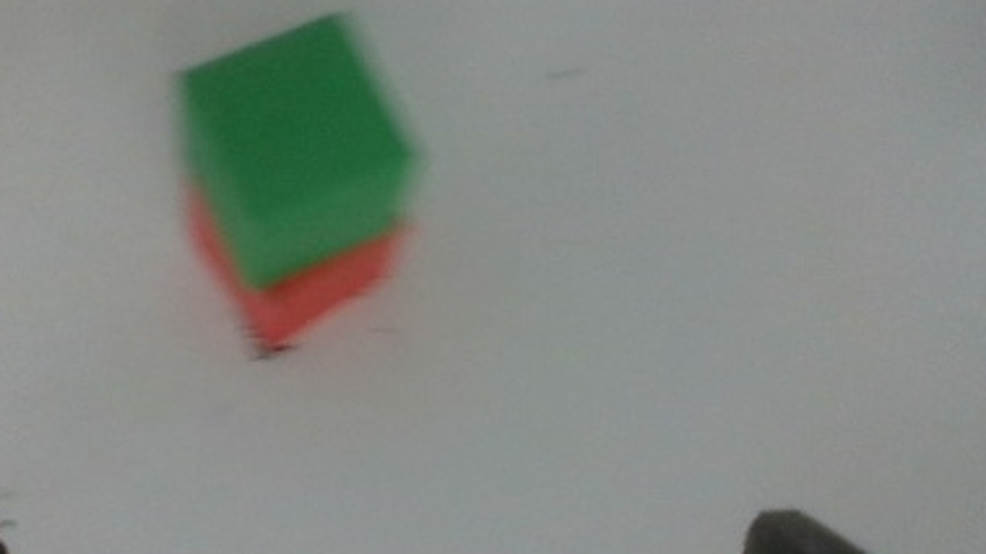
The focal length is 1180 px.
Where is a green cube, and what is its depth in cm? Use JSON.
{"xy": [300, 157], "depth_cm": 31.8}
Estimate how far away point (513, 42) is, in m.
0.455
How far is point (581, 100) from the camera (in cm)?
44.9
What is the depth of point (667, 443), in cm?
40.6
